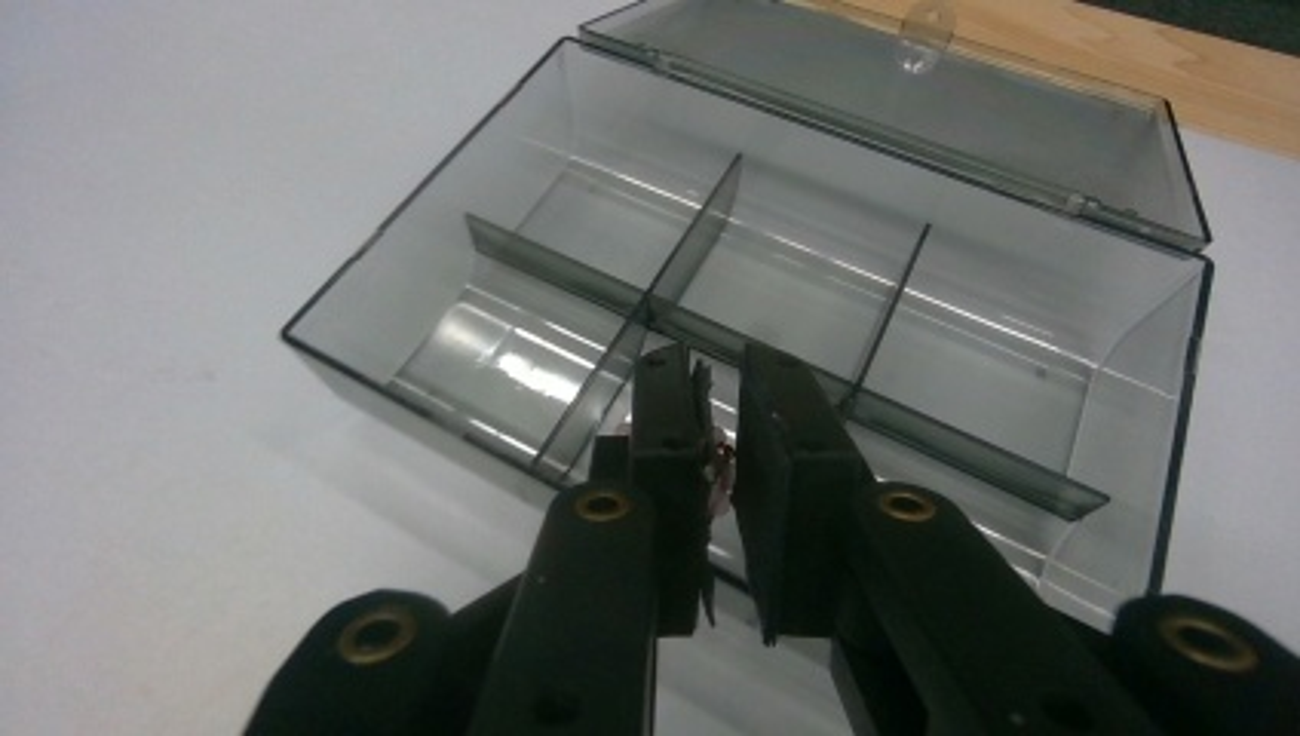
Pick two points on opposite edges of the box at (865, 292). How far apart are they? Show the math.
Actual span ≈ 18.4 cm
Endpoints: (427, 178), (1193, 378)
Span in pixels = √((1193 − 427)² + (378 − 178)²) = 792 px
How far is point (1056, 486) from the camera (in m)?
0.155
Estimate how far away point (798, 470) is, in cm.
7.4
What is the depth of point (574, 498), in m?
0.074
